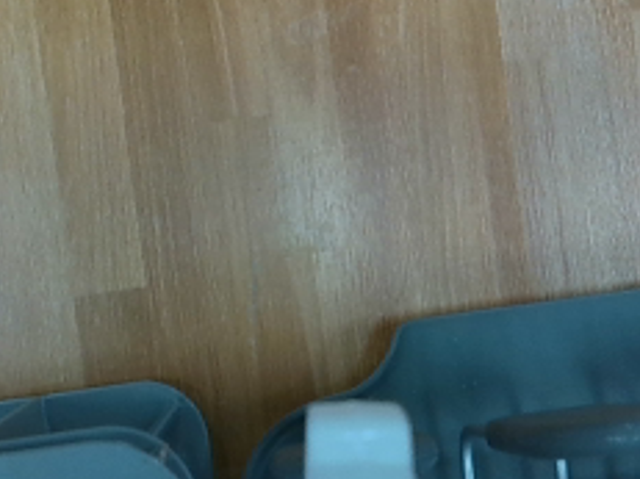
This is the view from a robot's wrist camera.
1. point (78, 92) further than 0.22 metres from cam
yes
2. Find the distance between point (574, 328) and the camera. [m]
0.314
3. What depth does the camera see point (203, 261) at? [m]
0.321
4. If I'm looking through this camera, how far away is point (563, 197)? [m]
0.336
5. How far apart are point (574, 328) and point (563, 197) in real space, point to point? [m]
0.053
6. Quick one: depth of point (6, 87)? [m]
0.316
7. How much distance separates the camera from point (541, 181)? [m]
0.335
